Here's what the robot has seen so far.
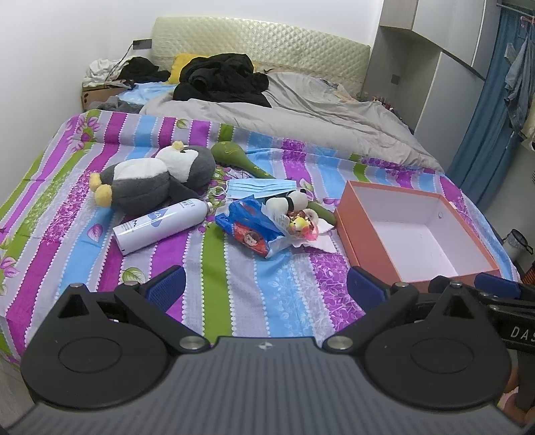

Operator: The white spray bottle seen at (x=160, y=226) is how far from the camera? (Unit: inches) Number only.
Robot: 18.9
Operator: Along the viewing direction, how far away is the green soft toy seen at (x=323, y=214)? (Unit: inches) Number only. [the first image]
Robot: 24.7
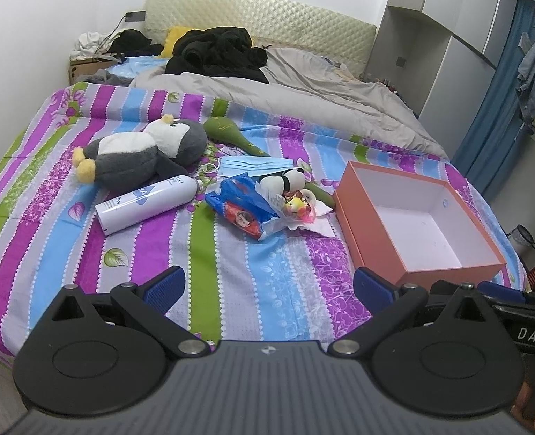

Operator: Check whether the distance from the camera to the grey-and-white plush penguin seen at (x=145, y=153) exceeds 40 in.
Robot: Nope
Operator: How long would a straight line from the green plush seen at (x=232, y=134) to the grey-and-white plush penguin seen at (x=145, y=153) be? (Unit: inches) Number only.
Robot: 11.4
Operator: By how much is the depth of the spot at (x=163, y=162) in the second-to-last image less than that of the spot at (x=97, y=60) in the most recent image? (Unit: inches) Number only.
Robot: 27.3
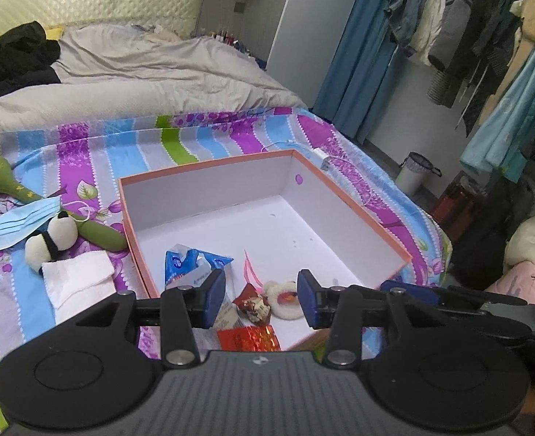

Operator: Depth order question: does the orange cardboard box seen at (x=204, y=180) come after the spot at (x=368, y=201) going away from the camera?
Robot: Nope
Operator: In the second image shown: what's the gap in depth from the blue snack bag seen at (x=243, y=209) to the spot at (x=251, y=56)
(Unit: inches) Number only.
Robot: 22.5
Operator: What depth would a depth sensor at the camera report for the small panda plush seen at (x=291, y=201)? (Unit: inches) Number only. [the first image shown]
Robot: 23.5
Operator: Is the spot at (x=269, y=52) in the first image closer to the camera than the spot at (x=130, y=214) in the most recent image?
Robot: Nope
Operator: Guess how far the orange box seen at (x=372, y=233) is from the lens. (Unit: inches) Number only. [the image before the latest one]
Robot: 17.5
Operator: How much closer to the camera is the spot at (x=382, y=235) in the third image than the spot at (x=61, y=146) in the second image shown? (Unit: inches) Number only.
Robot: 6.3
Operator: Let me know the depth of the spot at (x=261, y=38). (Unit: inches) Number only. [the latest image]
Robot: 68.7
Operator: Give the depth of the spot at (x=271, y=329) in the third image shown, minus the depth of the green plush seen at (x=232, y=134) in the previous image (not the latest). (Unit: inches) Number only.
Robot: -14.2
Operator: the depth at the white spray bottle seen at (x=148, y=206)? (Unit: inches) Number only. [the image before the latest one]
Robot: 18.2
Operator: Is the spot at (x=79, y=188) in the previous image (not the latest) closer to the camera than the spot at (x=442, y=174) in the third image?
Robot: Yep
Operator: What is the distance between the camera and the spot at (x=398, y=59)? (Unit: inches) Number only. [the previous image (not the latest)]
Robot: 73.0
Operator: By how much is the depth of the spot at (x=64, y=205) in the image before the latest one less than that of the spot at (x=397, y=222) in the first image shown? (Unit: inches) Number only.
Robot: 9.3
